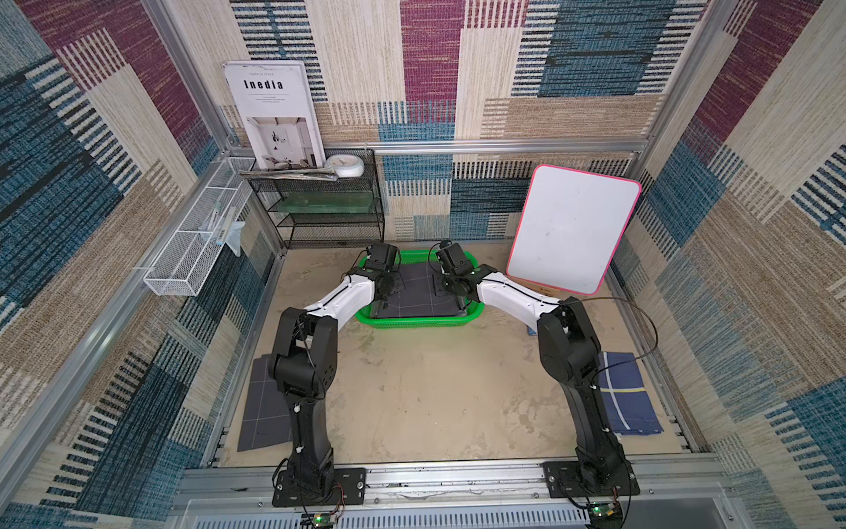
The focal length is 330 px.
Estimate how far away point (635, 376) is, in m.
0.892
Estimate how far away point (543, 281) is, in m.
1.029
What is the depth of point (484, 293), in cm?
71.5
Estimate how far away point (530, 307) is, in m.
0.613
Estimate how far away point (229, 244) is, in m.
0.774
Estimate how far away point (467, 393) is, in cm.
88.9
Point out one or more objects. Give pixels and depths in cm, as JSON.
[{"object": "black wire shelf", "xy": [345, 212], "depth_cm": 94.8}, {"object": "Inedia magazine", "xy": [286, 135], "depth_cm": 84.6}, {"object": "white round bowl", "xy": [345, 165], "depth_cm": 91.0}, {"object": "pink framed whiteboard", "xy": [573, 220], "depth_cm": 94.0}]
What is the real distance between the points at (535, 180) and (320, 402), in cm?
76.2
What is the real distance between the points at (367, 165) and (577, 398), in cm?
78.0
